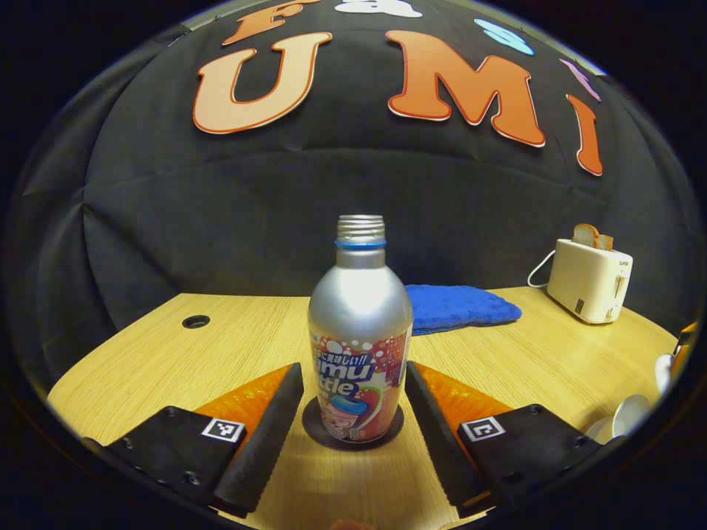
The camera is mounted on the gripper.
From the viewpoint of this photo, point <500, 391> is 17.2 centimetres away.
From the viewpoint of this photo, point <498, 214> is 41.6 centimetres away.
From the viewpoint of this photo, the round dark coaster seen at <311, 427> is 14.4 centimetres away.
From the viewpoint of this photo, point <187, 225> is 37.5 centimetres away.
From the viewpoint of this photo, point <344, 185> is 36.9 centimetres away.
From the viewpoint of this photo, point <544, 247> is 45.2 centimetres away.
